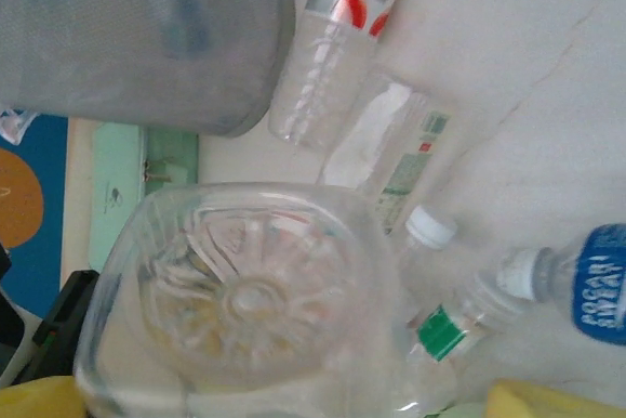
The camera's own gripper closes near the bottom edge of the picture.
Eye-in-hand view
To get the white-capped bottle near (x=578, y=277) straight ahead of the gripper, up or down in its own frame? down
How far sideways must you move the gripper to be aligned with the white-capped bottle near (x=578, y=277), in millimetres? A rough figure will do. 146 right
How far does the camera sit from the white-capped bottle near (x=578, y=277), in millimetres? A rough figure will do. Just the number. 208
